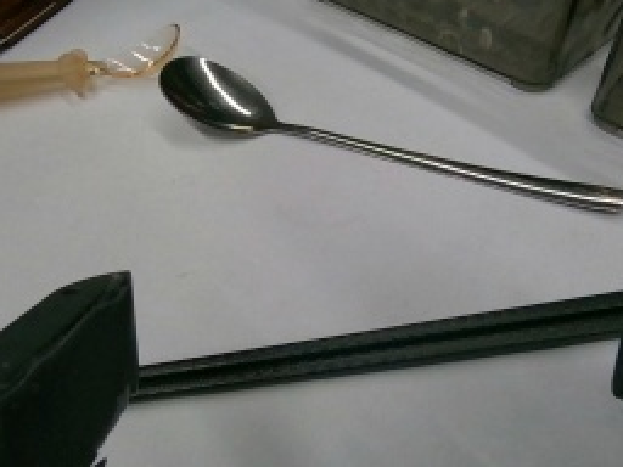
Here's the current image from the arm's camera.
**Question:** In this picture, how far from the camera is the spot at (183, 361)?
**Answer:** About 15.0 cm from the camera.

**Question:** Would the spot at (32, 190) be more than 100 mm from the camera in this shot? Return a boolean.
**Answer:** True

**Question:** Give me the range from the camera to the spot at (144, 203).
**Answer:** 19.8 cm from the camera.

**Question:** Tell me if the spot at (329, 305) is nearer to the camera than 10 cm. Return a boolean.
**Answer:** False

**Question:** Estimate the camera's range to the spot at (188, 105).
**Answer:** I'd say 21.3 cm.

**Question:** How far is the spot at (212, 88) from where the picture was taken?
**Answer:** Maybe 21.5 cm.

